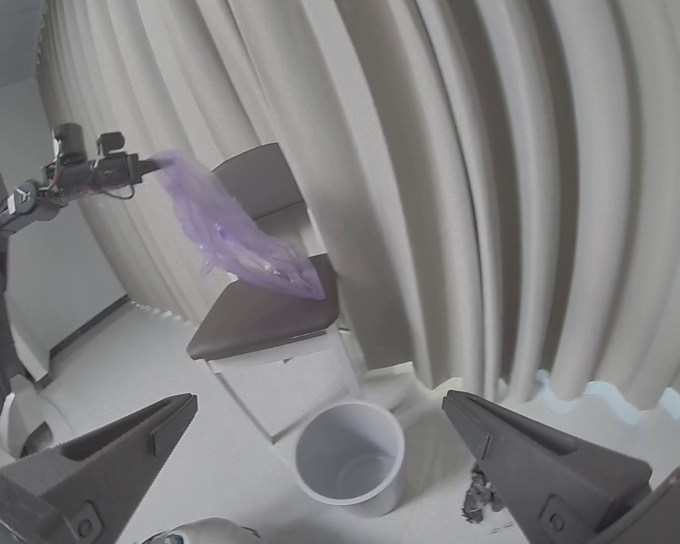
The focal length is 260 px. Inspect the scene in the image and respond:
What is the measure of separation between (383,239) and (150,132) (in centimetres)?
95.6

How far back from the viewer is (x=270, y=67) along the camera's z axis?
466 mm

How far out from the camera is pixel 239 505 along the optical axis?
562 mm

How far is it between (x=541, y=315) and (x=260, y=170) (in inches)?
31.04

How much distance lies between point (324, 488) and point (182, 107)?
1.208 metres

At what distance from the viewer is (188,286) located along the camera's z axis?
128.2cm

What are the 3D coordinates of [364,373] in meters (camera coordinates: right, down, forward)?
(0.091, 0.362, 0.911)

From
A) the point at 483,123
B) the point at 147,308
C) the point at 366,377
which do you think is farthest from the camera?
the point at 147,308

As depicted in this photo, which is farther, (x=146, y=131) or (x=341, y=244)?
(x=146, y=131)

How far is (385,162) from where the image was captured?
18.27 inches

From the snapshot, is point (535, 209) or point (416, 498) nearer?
point (535, 209)

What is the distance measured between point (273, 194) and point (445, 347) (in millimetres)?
645

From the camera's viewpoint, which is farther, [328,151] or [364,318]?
[364,318]

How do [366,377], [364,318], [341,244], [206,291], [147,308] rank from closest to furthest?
[341,244]
[364,318]
[366,377]
[206,291]
[147,308]

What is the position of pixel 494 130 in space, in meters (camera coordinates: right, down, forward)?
(0.269, -0.239, 0.388)

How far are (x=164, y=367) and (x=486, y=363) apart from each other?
60.54 inches

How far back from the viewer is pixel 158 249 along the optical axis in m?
1.246

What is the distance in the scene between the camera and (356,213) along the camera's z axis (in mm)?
624

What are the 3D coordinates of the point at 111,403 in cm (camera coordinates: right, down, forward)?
(-126.7, 75.5, 106.9)

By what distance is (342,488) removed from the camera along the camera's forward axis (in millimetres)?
568

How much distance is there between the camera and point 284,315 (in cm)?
55.6

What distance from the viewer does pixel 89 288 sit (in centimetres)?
213.4

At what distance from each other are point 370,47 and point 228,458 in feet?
3.715
